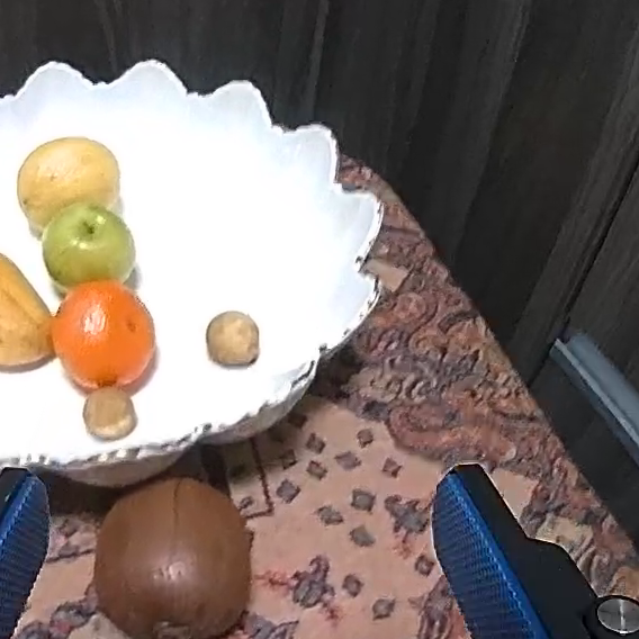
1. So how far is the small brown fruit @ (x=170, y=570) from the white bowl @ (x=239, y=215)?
around 22.3cm
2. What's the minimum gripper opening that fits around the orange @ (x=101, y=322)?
around 4.5cm
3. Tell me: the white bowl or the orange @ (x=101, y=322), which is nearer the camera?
the orange
